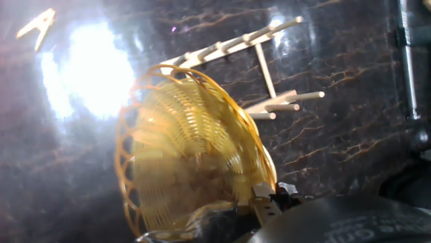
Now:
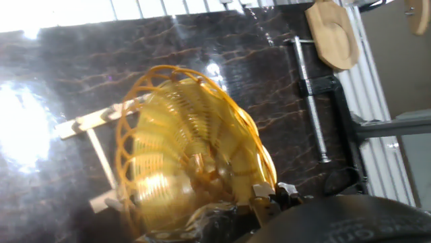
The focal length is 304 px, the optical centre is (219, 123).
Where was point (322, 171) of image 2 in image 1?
[408, 127]
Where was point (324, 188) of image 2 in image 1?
[409, 146]
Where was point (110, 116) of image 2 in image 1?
[206, 55]
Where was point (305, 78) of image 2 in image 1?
[404, 26]
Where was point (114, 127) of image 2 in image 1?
[209, 66]
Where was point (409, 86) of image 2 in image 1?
out of view
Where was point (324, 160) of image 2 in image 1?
[413, 116]
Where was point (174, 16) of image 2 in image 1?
out of view
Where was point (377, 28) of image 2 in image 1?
out of view
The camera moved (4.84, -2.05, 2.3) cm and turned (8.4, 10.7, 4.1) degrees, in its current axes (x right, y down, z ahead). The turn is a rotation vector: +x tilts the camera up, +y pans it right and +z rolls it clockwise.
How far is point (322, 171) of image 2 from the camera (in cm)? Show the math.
Same point in image 1: (408, 127)
Lens distortion: small
With the camera's turn undone = (408, 127) rotated by (-8.4, -10.7, -4.1) degrees = (339, 159)
Parallax in x = 339 − 322 = 17 px
Pixels from centre = 339 − 219 = 120 px
Depth = (focal length × move right − pixels from centre × move ahead) ÷ parallax = (304 × 4.84 − 120 × 2.3) ÷ 17 = (1471.36 − 276) ÷ 17 = 1195.36 ÷ 17 = 70.3 cm
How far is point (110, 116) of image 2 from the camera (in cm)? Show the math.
Same point in image 1: (206, 55)
Lens distortion: small
With the camera's turn undone = (206, 55) rotated by (-8.4, -10.7, -4.1) degrees = (146, 103)
Parallax in x = 146 − 110 = 36 px
Pixels from centre = 146 − 219 = -73 px
Depth = (focal length × move right − pixels from centre × move ahead) ÷ parallax = (304 × 4.84 − (-73) × 2.3) ÷ 36 = (1471.36 − (-167.9)) ÷ 36 = 1639.26 ÷ 36 = 45.5 cm
